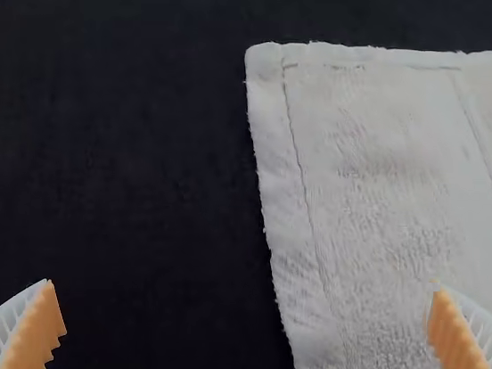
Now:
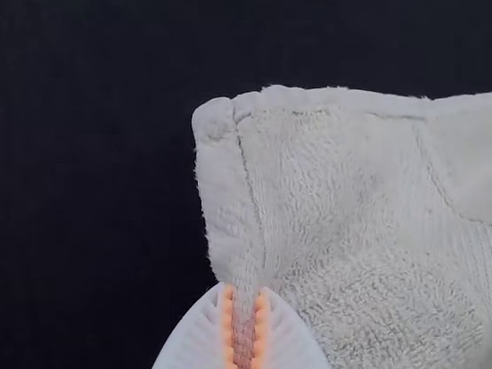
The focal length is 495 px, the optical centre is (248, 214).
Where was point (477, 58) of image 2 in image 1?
out of view
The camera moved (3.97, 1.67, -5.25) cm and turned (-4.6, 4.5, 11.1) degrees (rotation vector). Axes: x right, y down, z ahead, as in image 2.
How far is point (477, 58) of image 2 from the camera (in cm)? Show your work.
Same point in image 1: out of view, so can't triangulate
Estimated depth ≈ 22.6 cm
